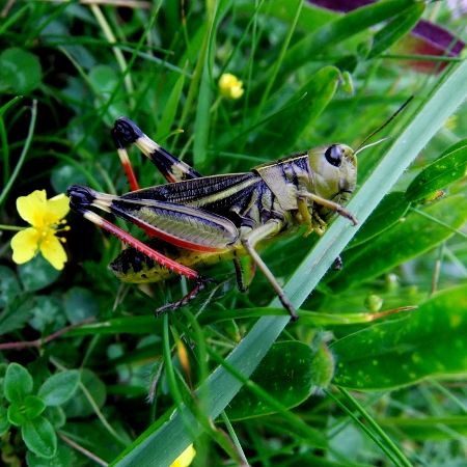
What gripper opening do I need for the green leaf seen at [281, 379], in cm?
0.7 centimeters
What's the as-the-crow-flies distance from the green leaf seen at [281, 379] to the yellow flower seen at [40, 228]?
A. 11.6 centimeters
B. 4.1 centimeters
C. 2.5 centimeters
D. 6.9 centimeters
B
